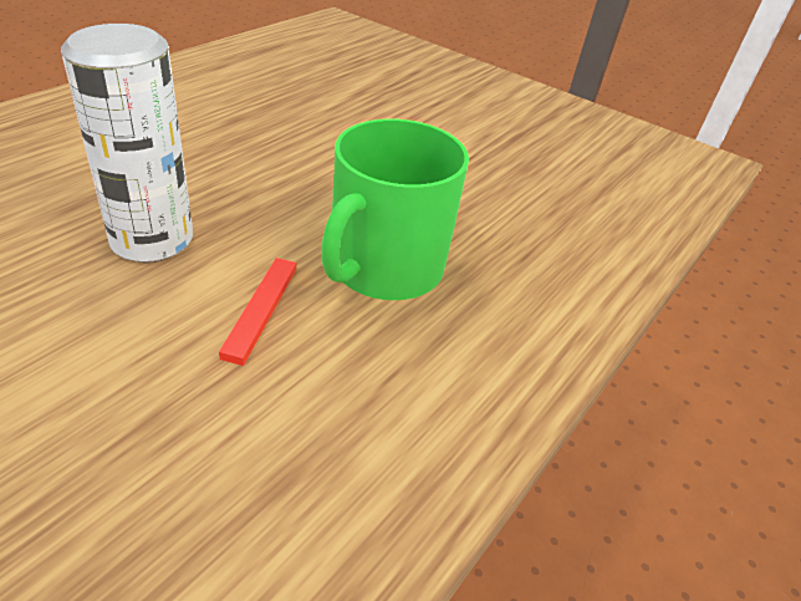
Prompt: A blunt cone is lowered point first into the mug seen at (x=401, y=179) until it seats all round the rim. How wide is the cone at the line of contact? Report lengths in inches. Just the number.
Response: 3

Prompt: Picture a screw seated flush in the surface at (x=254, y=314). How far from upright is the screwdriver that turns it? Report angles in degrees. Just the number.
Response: 0

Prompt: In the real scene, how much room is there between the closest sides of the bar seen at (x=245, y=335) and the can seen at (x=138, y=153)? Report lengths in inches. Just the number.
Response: 2

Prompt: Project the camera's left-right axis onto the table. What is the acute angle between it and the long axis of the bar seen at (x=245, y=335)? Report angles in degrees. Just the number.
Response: 78

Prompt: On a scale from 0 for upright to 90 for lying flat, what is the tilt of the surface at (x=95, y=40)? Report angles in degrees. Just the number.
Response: 90

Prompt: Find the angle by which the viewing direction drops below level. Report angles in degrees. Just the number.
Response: 43

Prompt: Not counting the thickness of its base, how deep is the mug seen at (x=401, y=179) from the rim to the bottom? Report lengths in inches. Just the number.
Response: 3

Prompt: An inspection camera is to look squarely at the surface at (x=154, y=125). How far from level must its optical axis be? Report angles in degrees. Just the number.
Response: 0

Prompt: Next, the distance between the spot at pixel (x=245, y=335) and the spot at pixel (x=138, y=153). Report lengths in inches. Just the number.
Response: 5

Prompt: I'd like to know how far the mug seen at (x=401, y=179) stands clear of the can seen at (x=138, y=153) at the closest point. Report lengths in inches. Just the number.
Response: 4

